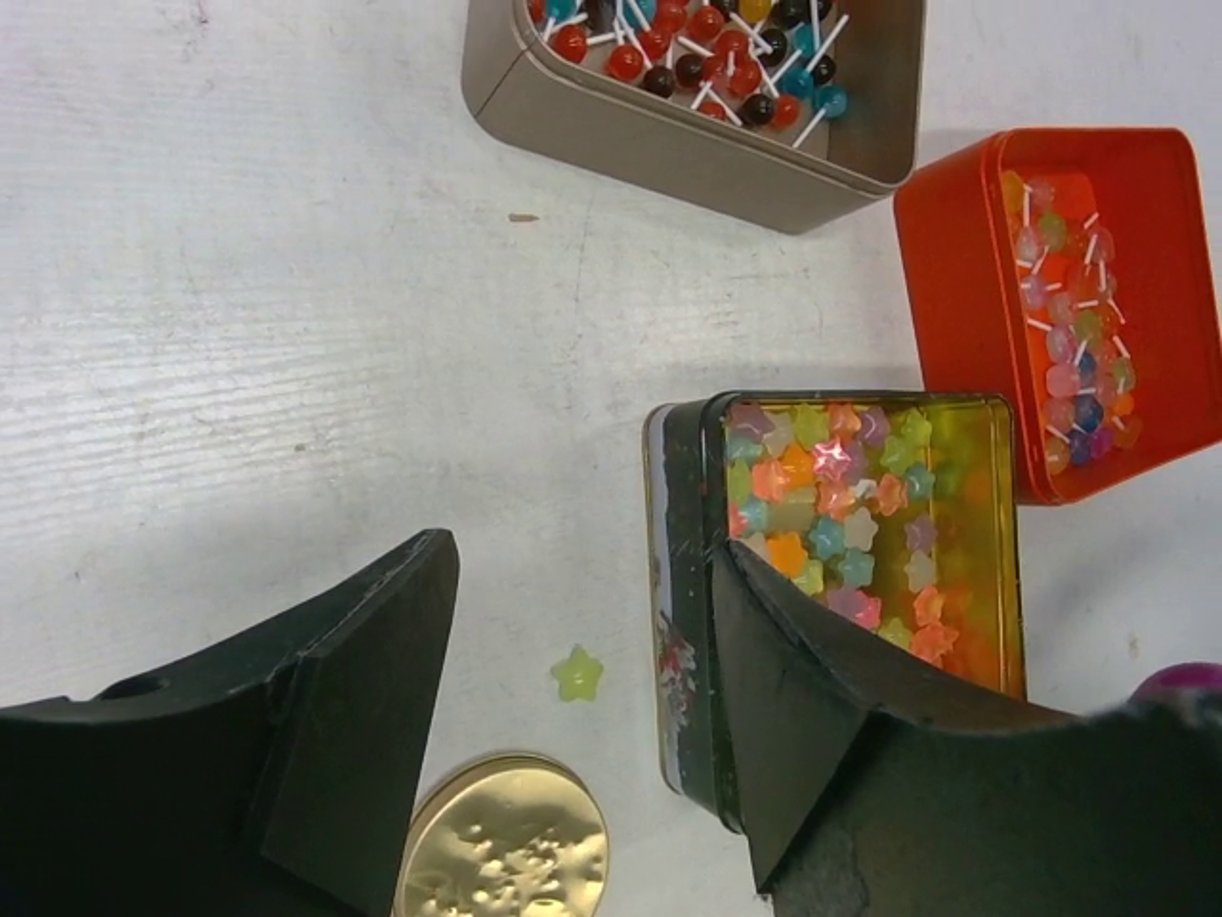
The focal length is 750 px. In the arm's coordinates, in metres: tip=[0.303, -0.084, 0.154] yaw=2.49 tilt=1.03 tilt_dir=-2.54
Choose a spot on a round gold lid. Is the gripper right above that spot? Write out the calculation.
Round gold lid: pixel (506, 841)
Going straight down, the gripper lands at: (417, 533)
Offset right in the picture ≈ 0.034 m
Offset up in the picture ≈ -0.115 m
Picture right, in the arm's axes = (cos(yaw), sin(yaw)) = (cos(2.49), sin(2.49)) = (-0.795, 0.606)
Picture up, in the arm's axes = (-sin(yaw), cos(yaw)) = (-0.606, -0.795)
Move = offset right × picture right + offset up × picture up = 0.034 × (-0.795, 0.606) + (-0.115) × (-0.606, -0.795) = (0.043, 0.112) m
Goal = tip + move = (0.303, -0.084) + (0.043, 0.112) = (0.346, 0.028) m
Length of the move = √(0.043² + 0.112²) = 0.120 m
Lined up (within 0.02 m)? 0.120 ≥ 0.02, so no
